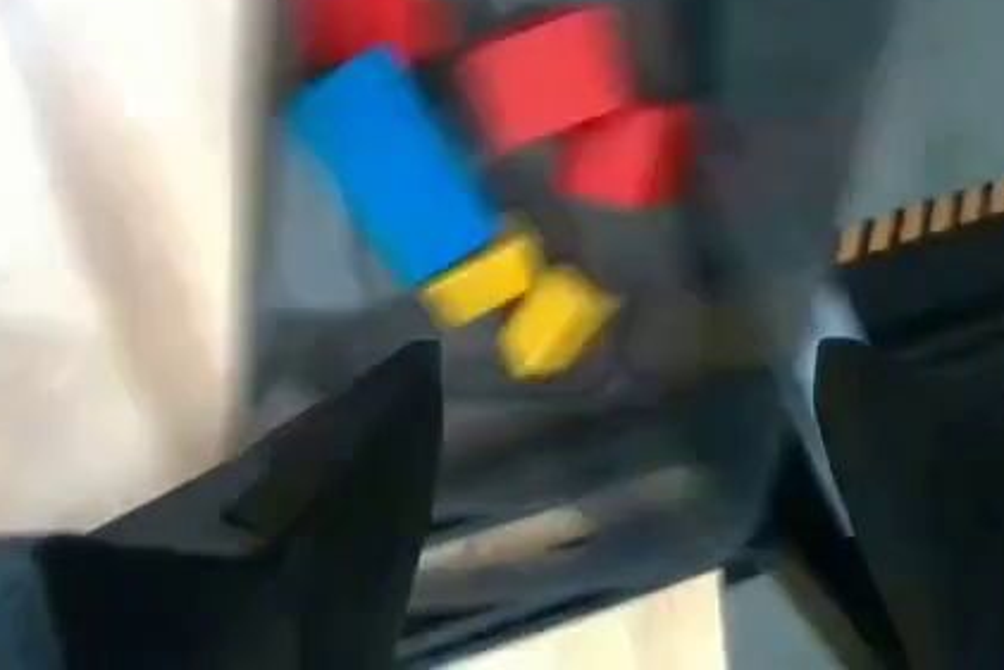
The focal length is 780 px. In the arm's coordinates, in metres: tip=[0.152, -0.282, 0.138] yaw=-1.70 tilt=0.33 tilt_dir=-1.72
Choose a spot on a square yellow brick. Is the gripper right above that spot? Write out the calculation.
Square yellow brick: at (568, 308)
Going straight down, the gripper lands at: (441, 169)
Error right in the image ~ 0.039 m
Error up in the image ~ -0.049 m
Image right, in the arm's axes = (cos(yaw), sin(yaw)) = (cos(-1.70), sin(-1.70)) = (-0.129, -0.992)
Image up, in the arm's axes = (-sin(yaw), cos(yaw)) = (0.992, -0.129)
Move = error right * image right + error up * image up = 0.039 * (-0.129, -0.992) + (-0.049) * (0.992, -0.129) = (-0.054, -0.032) m
New position = tip + move = (0.152, -0.282) + (-0.054, -0.032) = (0.098, -0.314) m
Length of the move = sqrt((-0.054)**2 + (-0.032)**2) = 0.063 m
Lined up (within 0.02 m)? 0.063 >= 0.02, so no
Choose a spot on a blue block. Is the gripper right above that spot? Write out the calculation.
Blue block: at (361, 120)
Going straight down, the gripper lands at: (441, 169)
Error right in the image ~ -0.021 m
Error up in the image ~ 0.016 m
Image right, in the arm's axes = (cos(yaw), sin(yaw)) = (cos(-1.70), sin(-1.70)) = (-0.129, -0.992)
Image up, in the arm's axes = (-sin(yaw), cos(yaw)) = (0.992, -0.129)
Move = error right * image right + error up * image up = -0.021 * (-0.129, -0.992) + 0.016 * (0.992, -0.129) = (0.019, 0.019) m
New position = tip + move = (0.152, -0.282) + (0.019, 0.019) = (0.171, -0.263) m
Length of the move = sqrt(0.019**2 + 0.019**2) = 0.027 m
Lined up (within 0.02 m)? 0.027 >= 0.02, so no
